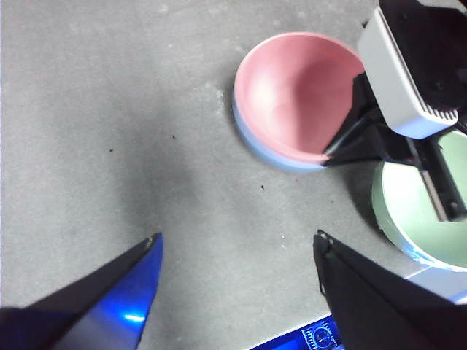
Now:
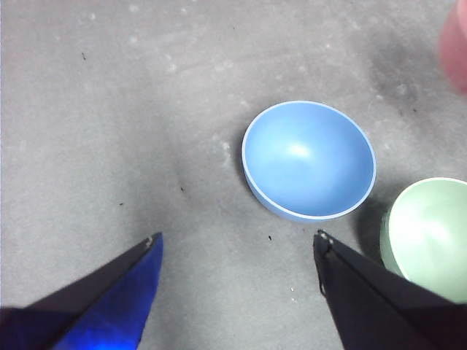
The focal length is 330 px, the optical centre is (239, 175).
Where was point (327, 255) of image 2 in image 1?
on the gripper
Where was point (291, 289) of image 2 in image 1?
[282, 236]
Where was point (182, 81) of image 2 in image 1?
[174, 23]
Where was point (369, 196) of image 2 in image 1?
hidden
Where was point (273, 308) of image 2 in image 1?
[264, 254]
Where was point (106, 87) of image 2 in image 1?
[93, 27]
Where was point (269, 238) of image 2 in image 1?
[262, 187]
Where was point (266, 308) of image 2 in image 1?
[257, 253]
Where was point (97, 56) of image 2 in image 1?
out of view
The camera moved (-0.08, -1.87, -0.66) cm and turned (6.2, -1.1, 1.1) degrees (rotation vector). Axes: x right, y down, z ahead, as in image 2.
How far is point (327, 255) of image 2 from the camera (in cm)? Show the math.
In image 1: it moves with the camera, so can't triangulate
Depth ≈ 11.5 cm
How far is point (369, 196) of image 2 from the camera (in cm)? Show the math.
In image 1: hidden, so can't triangulate
Depth ≈ 43.3 cm
